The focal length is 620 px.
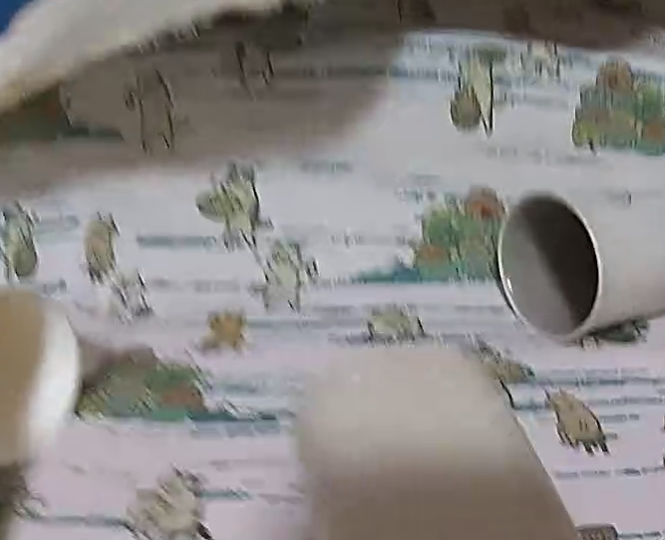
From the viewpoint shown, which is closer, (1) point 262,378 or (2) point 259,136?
(1) point 262,378

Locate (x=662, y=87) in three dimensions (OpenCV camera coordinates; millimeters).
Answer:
(210, -129, 349)

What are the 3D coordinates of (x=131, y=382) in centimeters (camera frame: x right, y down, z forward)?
(-10.1, 5.3, 29.1)

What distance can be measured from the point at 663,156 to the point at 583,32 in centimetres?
11.1

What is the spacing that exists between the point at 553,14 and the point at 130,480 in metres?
0.43

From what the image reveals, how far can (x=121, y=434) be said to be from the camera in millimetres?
256

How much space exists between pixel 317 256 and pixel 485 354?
12.8 centimetres

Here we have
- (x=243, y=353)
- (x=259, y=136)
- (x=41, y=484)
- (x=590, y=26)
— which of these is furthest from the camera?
(x=590, y=26)

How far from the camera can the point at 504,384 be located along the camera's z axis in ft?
0.93

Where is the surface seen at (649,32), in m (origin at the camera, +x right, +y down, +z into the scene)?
(0.250, -0.206, 0.427)

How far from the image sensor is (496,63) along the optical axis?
1.150 ft

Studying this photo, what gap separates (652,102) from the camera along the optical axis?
353 millimetres

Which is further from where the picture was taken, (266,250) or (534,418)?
(266,250)

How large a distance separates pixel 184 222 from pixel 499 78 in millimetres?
213

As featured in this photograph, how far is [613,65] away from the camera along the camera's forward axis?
1.138ft

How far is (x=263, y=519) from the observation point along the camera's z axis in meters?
0.21

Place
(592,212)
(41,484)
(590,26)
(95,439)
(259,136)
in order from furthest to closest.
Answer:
(590,26)
(259,136)
(592,212)
(95,439)
(41,484)

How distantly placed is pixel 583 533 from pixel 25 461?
0.23 m

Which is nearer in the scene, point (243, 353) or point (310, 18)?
point (243, 353)

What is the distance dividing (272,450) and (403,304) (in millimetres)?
139

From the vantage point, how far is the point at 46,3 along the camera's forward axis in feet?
0.84

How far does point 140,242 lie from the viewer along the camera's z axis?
38.1 cm

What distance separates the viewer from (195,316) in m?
0.35
